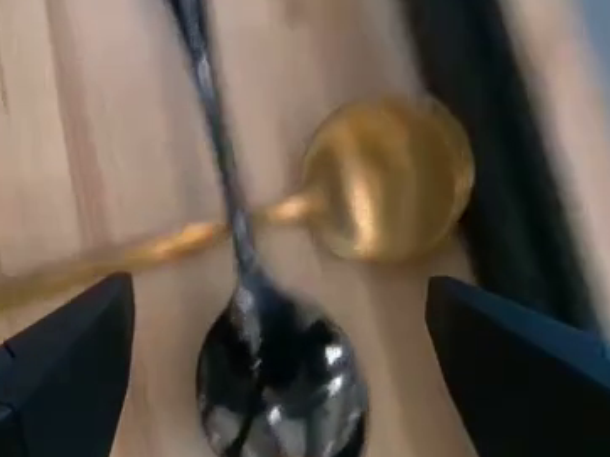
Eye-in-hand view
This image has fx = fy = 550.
hand lined up w/ the gold spoon at (385, 188) to within 50 mm? Return a boolean.
true
How big is the sideways gap from the hand to the black spoon at (277, 380), and which way, in mm?
left 3 mm
how far forward along the gripper's pointing direction is the black spoon at (277, 380) relative to the finger tips
Use mm.
6 mm
how much further does the gripper need to advance to be level with the gold spoon at (385, 188)
Use mm.
23 mm
